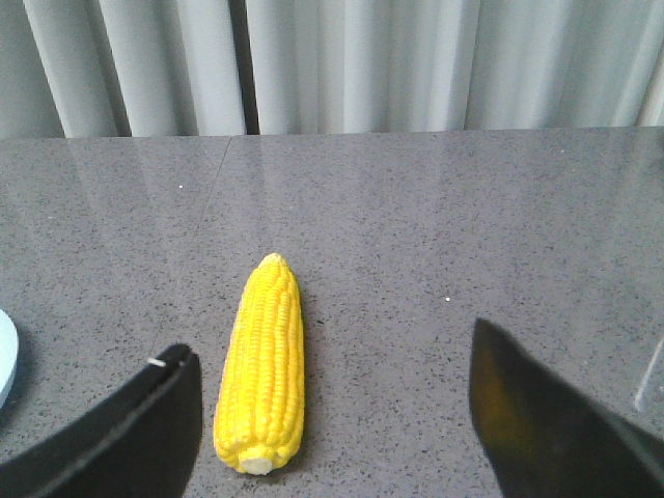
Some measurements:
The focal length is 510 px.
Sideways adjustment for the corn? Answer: Left: 4.3 centimetres.
